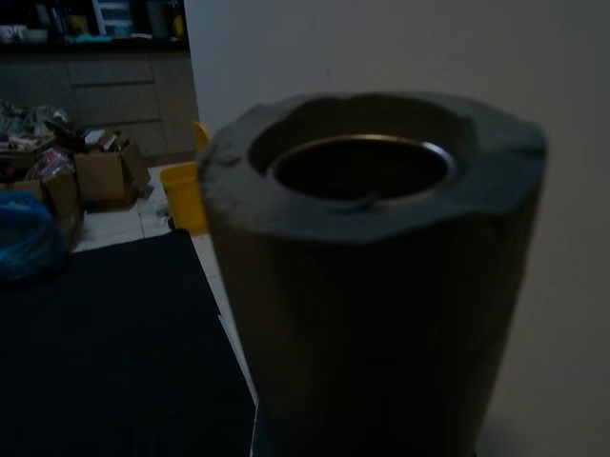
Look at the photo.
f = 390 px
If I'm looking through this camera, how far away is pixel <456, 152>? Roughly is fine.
roughly 88mm
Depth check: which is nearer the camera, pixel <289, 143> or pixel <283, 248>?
pixel <283, 248>
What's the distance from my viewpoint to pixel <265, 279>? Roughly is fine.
roughly 63mm
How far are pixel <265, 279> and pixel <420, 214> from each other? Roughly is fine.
roughly 27mm
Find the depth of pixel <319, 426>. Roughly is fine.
roughly 79mm
